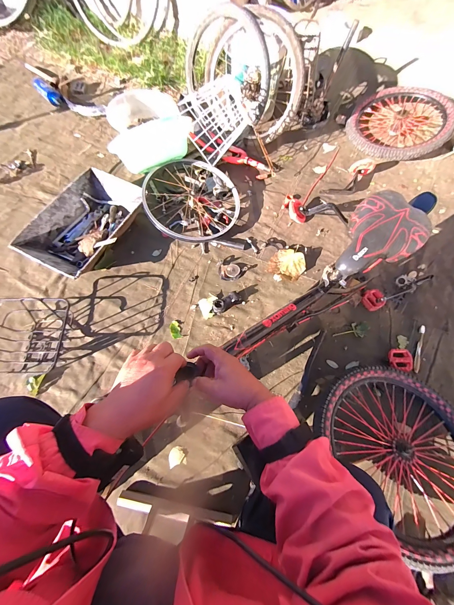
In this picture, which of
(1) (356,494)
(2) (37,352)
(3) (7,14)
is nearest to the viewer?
(1) (356,494)

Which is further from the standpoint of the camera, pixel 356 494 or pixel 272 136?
pixel 272 136

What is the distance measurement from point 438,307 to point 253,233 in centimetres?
83.6

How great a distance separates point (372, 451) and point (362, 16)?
2.355 m

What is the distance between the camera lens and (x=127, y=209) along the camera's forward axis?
3.674ft

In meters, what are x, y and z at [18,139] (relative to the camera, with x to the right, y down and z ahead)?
(-1.010, -0.788, 1.209)

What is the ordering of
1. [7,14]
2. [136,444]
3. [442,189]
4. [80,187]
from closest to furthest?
[136,444], [80,187], [442,189], [7,14]

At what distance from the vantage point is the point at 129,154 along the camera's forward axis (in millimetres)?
1047

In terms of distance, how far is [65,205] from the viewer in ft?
3.338

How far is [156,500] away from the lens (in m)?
0.701

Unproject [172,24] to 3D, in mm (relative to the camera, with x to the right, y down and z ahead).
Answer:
(-319, -1632, 1466)

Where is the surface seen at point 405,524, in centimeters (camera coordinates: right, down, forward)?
(46.0, 57.3, 64.4)

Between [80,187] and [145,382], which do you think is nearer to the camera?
[145,382]

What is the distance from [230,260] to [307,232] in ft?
1.214

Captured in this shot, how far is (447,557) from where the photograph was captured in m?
0.573

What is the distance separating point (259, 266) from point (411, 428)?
73.5 cm

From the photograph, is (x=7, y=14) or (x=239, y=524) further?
(x=7, y=14)

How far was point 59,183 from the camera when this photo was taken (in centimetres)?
117.0

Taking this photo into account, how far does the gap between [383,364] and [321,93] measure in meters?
1.367

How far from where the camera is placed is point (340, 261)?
425 millimetres

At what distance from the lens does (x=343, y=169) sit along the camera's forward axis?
1248 millimetres

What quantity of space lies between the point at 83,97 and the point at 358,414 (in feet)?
6.327

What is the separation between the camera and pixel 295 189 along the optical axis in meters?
1.200
